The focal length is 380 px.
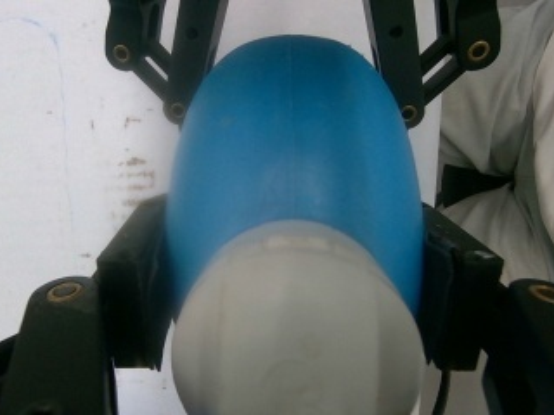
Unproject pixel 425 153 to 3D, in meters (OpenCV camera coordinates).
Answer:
(0.112, -0.042, 0.297)

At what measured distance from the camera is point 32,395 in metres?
0.047

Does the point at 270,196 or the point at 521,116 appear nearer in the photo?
the point at 270,196

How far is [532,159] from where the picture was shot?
16.43 inches

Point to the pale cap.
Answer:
(298, 338)

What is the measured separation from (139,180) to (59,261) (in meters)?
0.106

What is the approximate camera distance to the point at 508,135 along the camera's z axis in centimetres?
42.2

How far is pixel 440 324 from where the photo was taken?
7.7cm

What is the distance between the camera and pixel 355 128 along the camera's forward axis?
2.50 inches

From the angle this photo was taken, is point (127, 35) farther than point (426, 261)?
Yes

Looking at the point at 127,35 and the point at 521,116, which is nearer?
the point at 127,35

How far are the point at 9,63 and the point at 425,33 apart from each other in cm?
33.0

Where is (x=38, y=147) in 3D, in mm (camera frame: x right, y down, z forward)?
(-203, -51, 302)

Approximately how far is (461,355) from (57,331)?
77mm

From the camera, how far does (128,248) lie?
0.073 m

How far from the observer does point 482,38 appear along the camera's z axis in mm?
85

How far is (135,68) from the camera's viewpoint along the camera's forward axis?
0.358ft

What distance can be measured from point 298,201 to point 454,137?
0.431m
